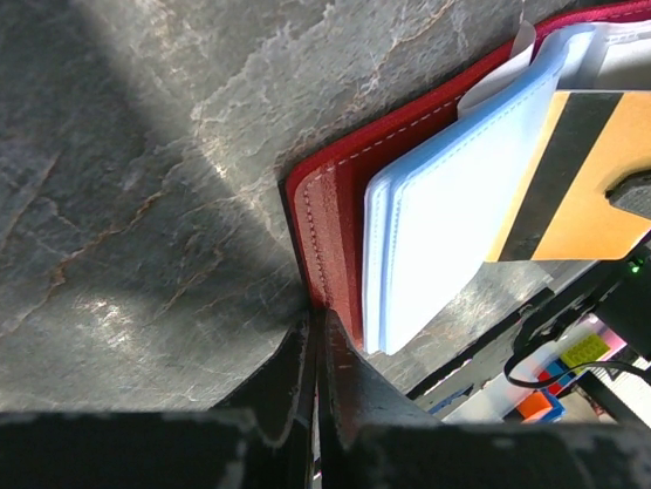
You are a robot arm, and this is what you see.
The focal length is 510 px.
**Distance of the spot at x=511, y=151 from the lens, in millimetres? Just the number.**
130

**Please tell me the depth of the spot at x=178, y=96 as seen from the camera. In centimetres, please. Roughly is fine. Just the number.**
7

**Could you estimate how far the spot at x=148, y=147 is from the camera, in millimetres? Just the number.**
77

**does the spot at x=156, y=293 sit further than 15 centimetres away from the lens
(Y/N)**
N

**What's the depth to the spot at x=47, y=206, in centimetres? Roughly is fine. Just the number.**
7

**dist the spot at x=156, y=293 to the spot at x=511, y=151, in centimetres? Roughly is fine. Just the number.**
9

